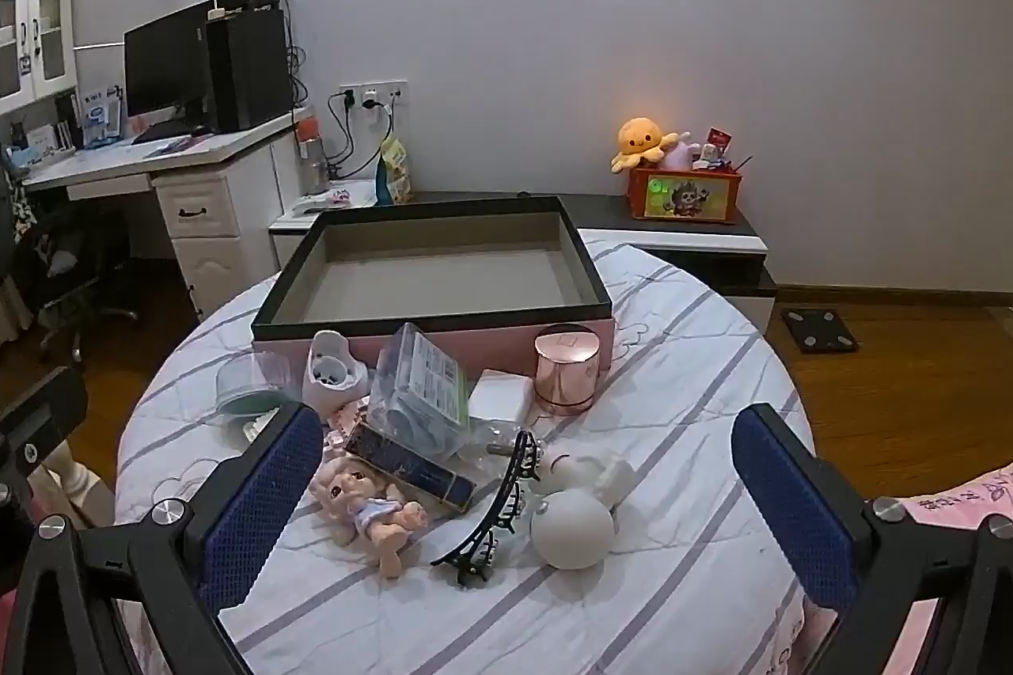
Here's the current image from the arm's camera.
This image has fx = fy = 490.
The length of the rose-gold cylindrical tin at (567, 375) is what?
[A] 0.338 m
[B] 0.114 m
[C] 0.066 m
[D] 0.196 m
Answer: [C]
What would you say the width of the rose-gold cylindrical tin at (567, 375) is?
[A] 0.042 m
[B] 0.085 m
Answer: [A]
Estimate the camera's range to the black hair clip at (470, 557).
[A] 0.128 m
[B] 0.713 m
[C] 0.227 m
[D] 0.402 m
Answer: [C]
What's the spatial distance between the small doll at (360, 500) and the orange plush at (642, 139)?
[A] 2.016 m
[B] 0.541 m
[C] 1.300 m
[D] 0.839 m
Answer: [C]
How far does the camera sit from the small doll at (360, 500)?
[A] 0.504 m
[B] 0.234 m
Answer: [B]
